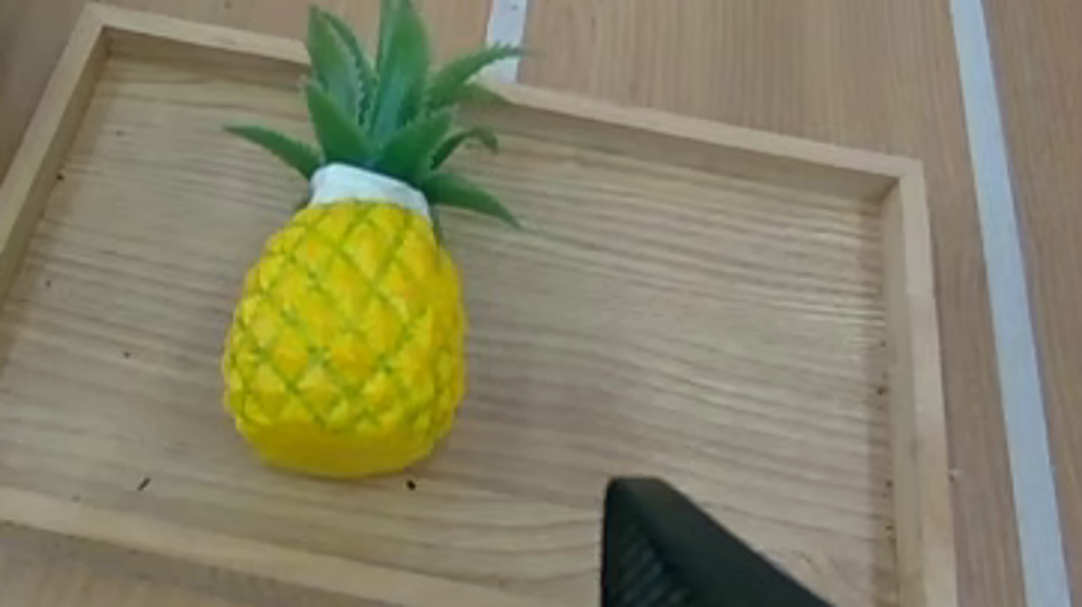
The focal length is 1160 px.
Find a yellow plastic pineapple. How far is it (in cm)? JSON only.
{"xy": [348, 330], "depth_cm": 25.6}
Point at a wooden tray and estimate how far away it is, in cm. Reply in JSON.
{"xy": [706, 315], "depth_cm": 33.1}
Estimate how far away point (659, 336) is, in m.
0.326
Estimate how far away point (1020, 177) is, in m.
0.376
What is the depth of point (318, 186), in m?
0.294
